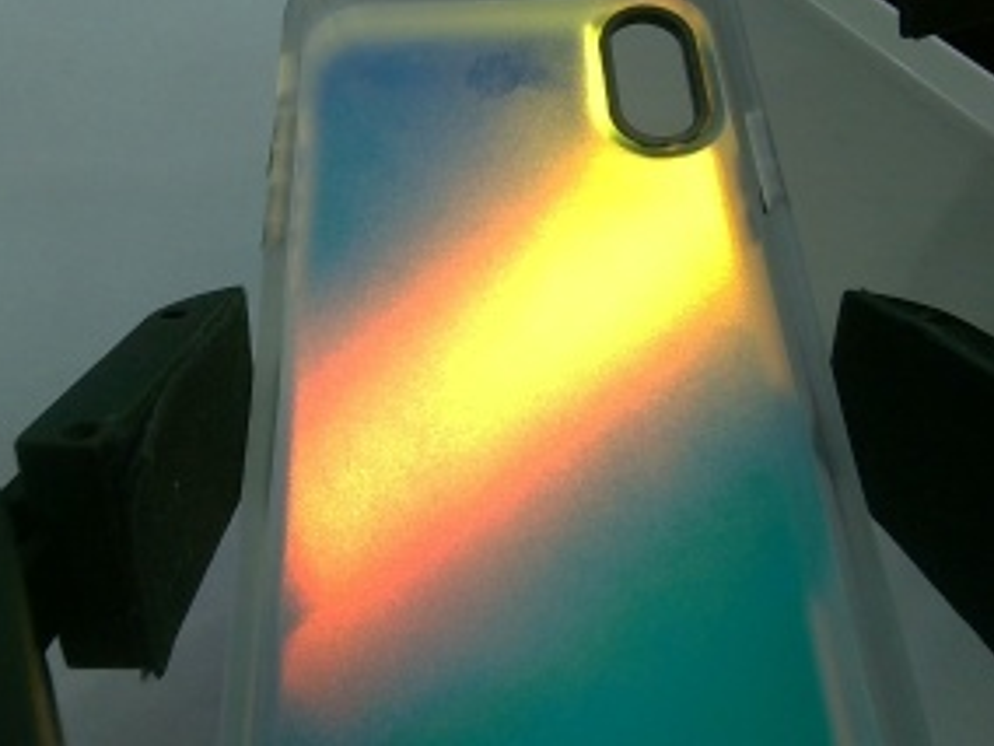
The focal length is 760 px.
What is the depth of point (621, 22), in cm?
10.7
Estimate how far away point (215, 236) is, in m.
0.196
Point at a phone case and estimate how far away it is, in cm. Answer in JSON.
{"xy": [558, 562], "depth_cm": 7.4}
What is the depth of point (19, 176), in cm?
18.3
